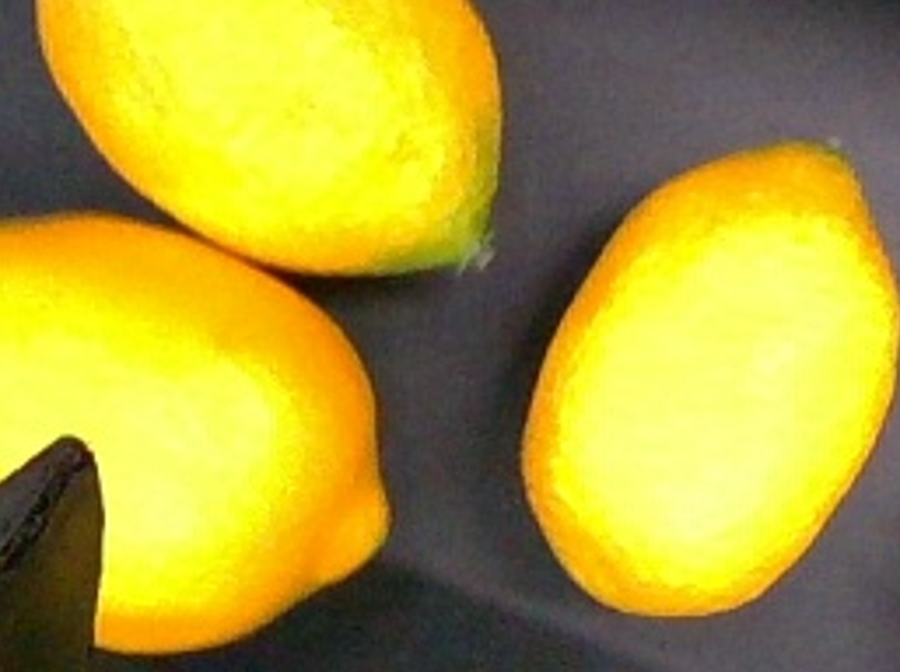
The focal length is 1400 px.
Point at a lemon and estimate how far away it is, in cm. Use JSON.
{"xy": [712, 369], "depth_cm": 20.9}
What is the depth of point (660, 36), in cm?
27.0
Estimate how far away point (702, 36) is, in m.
0.270
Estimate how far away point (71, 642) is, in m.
0.094
